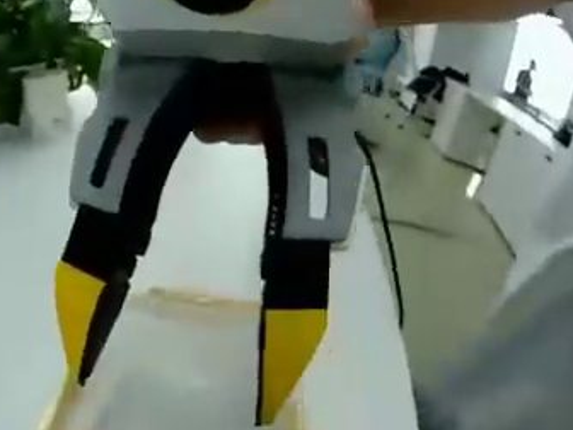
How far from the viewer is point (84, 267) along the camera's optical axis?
110 mm

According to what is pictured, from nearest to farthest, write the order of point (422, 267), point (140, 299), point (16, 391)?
point (16, 391), point (140, 299), point (422, 267)

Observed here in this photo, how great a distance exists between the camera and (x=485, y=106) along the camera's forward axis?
2.974 meters

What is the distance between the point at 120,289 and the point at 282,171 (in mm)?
71

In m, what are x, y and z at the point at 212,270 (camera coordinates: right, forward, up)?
(-0.066, 0.318, -0.050)

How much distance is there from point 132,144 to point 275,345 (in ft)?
0.276

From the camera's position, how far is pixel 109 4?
83 millimetres

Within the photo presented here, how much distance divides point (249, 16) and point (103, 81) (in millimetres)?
66

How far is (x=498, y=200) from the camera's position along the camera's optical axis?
257.2cm

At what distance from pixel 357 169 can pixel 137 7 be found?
8.4cm

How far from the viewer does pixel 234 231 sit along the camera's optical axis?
376 mm

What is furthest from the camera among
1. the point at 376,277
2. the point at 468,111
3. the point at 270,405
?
the point at 468,111

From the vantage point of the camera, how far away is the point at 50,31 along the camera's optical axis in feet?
1.367

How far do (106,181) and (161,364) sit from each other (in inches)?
6.48

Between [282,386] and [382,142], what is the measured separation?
3.402 m

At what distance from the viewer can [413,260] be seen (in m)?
1.846

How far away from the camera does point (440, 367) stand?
0.863 ft

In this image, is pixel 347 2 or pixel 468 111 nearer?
pixel 347 2

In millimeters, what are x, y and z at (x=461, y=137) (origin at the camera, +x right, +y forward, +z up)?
(1727, 3189, 789)

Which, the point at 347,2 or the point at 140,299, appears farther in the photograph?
the point at 140,299

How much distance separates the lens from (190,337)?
25.3 centimetres

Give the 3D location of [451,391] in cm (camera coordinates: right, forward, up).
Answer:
(13.8, 24.0, -12.8)

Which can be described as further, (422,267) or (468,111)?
(468,111)
